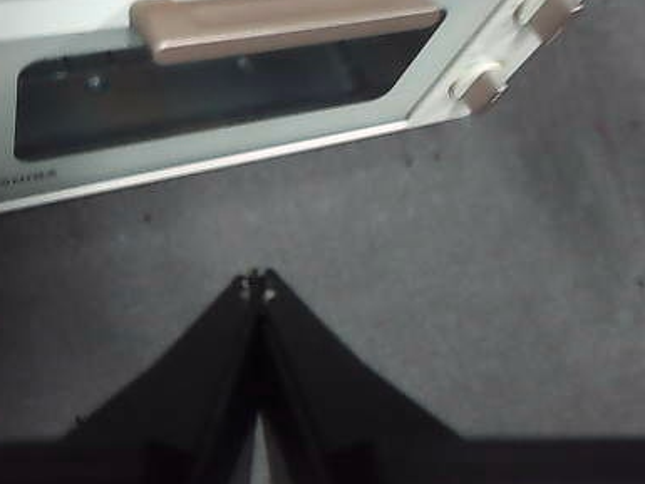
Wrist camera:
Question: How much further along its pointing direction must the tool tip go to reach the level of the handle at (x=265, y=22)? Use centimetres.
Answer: The handle at (x=265, y=22) is 19.6 centimetres ahead.

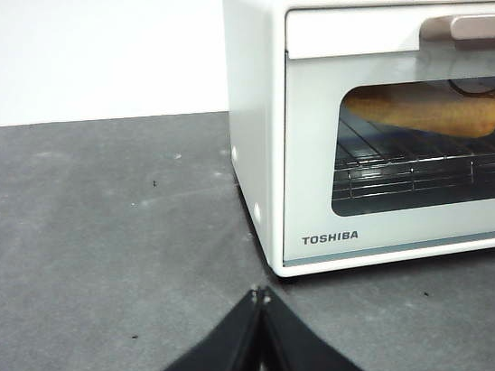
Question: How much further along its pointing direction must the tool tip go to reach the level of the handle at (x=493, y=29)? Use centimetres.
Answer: The handle at (x=493, y=29) is 11.6 centimetres ahead.

